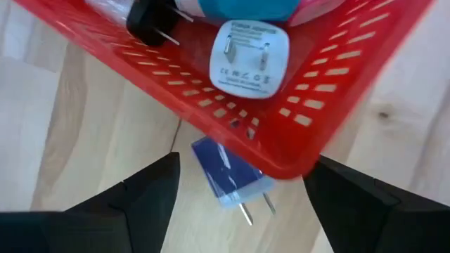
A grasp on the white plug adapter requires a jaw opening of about 1.3 inches.
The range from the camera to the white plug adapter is 3.9 inches.
